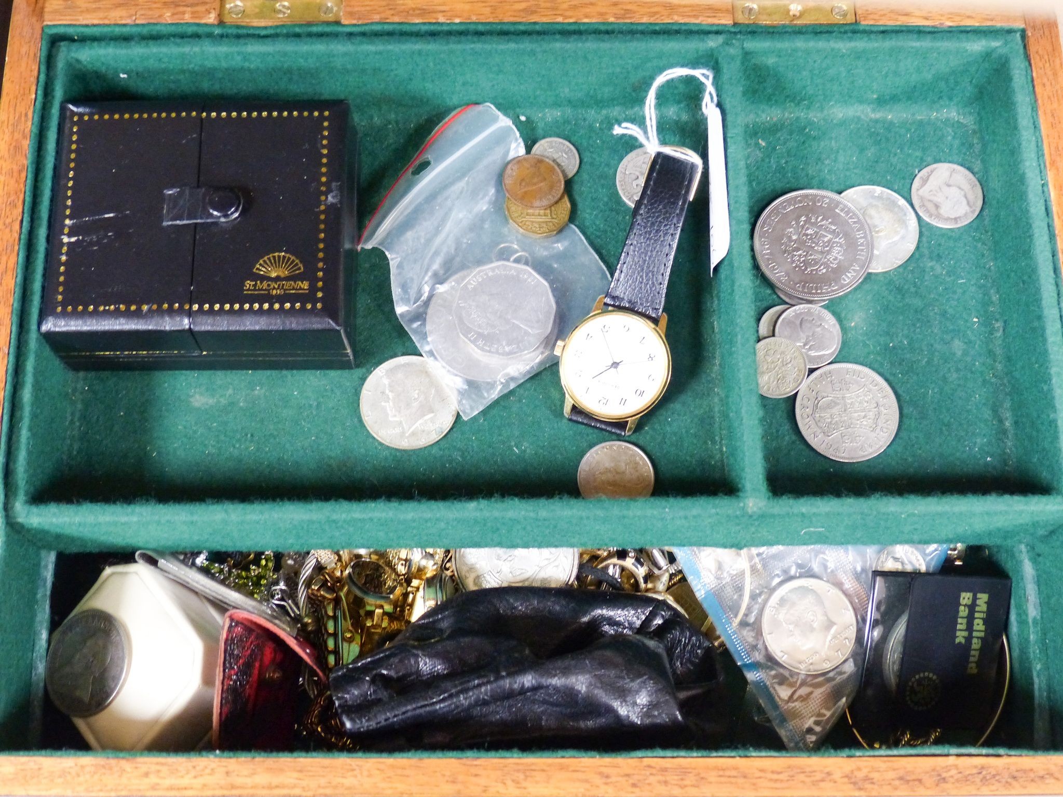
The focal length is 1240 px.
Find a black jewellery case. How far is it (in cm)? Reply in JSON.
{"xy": [200, 236], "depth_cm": 37.5}
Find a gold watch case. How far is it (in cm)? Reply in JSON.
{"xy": [660, 389], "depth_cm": 37.7}
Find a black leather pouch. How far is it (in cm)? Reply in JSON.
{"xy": [538, 676], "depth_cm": 35.8}
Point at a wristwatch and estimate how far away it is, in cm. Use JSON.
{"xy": [631, 309], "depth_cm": 38.7}
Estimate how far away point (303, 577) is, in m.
0.40
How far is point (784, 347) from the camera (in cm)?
39.5
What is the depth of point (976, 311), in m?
0.41
